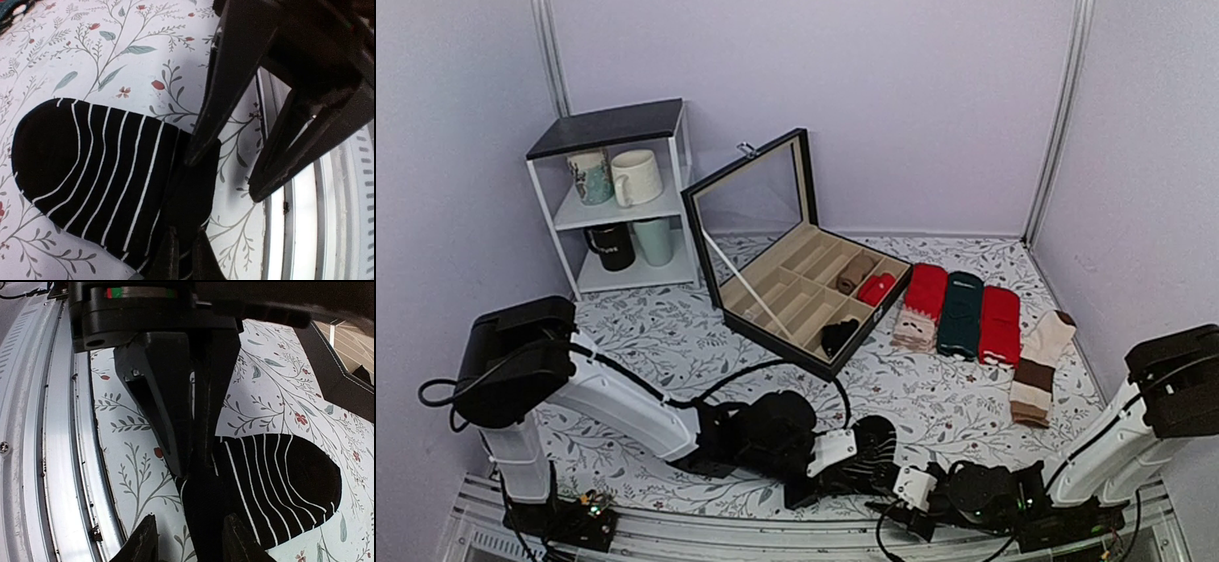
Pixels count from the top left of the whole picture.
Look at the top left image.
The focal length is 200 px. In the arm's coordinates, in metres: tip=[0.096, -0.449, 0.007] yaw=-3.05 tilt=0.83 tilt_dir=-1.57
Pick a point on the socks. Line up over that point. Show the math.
Socks: pixel (88, 169)
Going straight down, the gripper lands at: (186, 237)
Gap right in the image ≈ -0.058 m
Gap up in the image ≈ 0.036 m
Image right, in the arm's axes = (cos(yaw), sin(yaw)) = (cos(-3.05), sin(-3.05)) = (-0.996, -0.091)
Image up, in the arm's axes = (-sin(yaw), cos(yaw)) = (0.091, -0.996)
Move = gap right × image right + gap up × image up = -0.058 × (-0.996, -0.091) + 0.036 × (0.091, -0.996) = (0.061, -0.031) m
Goal = tip + move = (0.096, -0.449) + (0.061, -0.031) = (0.157, -0.480) m
Distance to move = √(0.061² + (-0.031)²) = 0.068 m
Lined up before the move (within 0.02 m)? 0.068 ≥ 0.02, so no
